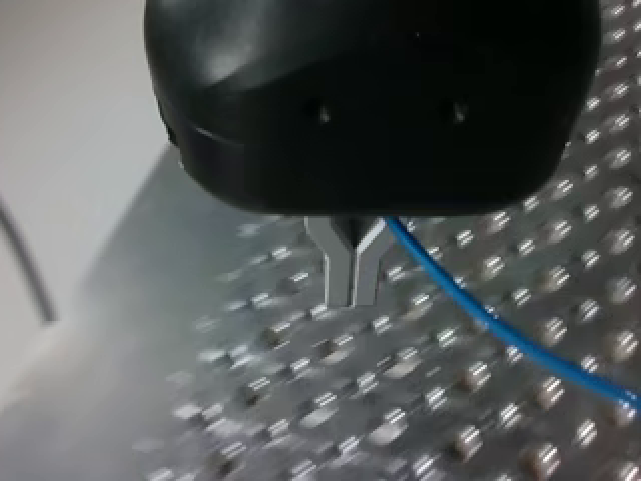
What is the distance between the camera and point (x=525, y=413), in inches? 6.7 in
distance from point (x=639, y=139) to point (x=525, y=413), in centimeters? 12.8 cm
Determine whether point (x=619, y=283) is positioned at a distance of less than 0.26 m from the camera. Yes
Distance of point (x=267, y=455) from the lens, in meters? 0.166 m
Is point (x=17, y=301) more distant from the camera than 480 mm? No
